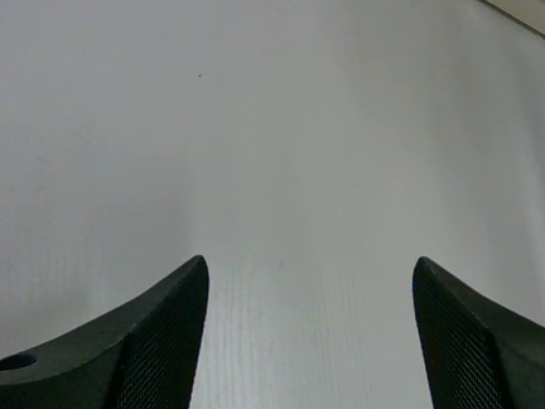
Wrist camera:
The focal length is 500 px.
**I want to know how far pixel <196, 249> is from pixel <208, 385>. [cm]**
7.1

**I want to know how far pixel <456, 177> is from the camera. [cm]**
39.3

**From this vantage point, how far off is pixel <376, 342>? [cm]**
32.0

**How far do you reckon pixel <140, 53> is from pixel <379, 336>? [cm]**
22.6

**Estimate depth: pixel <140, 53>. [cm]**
28.0

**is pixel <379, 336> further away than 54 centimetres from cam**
No

